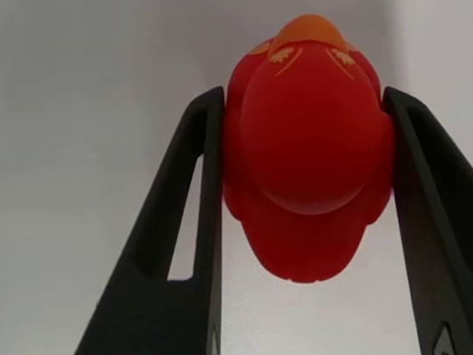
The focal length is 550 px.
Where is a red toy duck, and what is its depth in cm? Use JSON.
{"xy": [306, 126], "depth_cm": 9.6}
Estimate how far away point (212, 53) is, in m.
0.15
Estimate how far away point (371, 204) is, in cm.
10.9
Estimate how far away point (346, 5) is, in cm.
15.5
